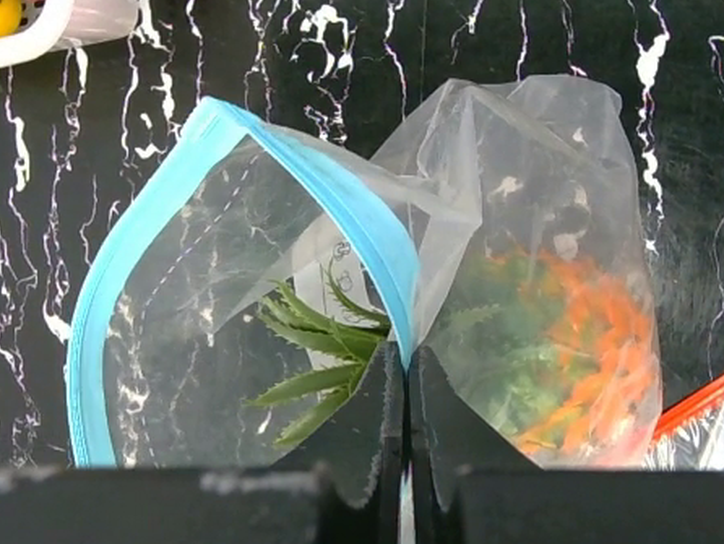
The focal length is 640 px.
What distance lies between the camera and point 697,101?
1.056 ft

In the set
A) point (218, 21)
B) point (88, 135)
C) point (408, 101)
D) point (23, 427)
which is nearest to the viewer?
point (408, 101)

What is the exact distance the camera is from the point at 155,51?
432 millimetres

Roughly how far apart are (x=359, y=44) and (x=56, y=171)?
0.795 ft

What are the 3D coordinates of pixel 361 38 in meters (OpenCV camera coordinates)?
(0.000, -0.140, 0.382)

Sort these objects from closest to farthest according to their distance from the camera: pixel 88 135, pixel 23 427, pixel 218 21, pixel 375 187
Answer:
pixel 375 187
pixel 218 21
pixel 88 135
pixel 23 427

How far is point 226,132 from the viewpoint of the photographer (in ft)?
0.497

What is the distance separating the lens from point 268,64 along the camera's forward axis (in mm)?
404

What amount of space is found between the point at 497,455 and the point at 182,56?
0.403m

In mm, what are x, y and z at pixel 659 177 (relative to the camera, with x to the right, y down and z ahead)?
(161, -51, 332)

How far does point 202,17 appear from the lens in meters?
0.417

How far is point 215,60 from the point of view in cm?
41.7

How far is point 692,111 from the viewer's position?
32.3 cm

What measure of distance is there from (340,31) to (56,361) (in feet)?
1.045

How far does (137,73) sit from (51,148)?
8.9cm

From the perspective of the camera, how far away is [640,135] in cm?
33.4

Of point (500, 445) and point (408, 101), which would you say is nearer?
point (500, 445)

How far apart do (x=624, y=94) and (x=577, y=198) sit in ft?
0.229

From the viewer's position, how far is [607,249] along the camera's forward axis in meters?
0.315

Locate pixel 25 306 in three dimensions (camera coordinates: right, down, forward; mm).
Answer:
(-251, 26, 494)

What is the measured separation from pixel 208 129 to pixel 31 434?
1.465 ft

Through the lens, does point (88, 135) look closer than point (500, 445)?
No

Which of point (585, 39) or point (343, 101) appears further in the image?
point (343, 101)
